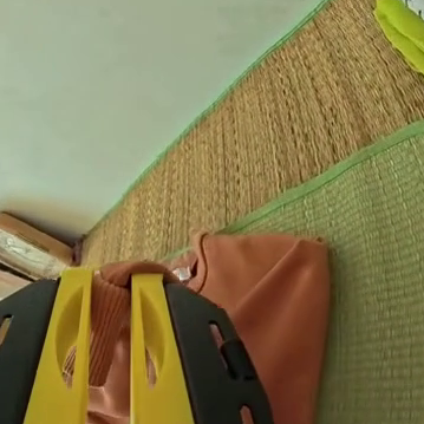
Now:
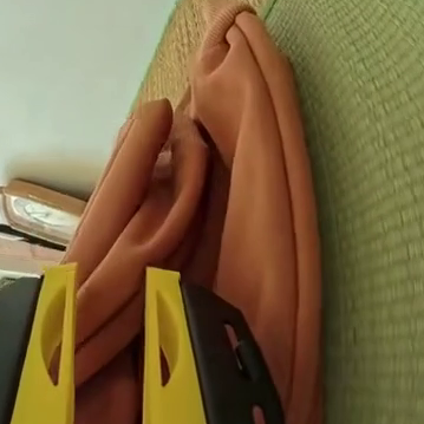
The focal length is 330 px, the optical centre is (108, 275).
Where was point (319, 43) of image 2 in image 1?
[359, 251]
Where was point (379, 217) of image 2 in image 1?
[367, 400]
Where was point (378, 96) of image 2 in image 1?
[390, 321]
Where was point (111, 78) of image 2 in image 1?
[129, 149]
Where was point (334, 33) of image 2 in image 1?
[373, 251]
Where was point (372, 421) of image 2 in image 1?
out of view
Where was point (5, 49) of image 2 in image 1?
[36, 99]
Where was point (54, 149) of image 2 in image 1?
[52, 195]
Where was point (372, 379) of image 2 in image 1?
out of view
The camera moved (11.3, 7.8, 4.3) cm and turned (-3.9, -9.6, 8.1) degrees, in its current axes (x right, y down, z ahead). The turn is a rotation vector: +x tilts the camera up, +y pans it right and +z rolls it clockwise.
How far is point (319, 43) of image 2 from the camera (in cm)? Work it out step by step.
In image 1: (359, 251)
Lens distortion: too large to triangulate
Estimated depth ≈ 15.2 cm
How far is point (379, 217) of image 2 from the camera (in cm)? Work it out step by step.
In image 1: (367, 400)
Lens distortion: too large to triangulate
Estimated depth ≈ 12.1 cm
